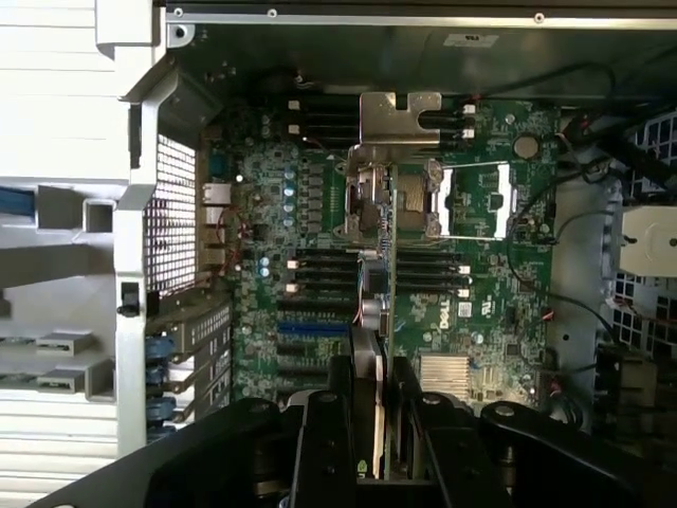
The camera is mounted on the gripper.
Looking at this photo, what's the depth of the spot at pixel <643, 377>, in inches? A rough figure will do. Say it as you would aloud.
twelve inches

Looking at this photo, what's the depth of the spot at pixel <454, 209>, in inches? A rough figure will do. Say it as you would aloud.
fourteen inches

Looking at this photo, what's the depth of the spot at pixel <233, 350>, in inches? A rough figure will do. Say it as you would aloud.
fifteen inches

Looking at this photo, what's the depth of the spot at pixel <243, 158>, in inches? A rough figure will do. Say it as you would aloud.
fifteen inches

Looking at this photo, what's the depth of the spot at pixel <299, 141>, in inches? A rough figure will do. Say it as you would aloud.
fourteen inches

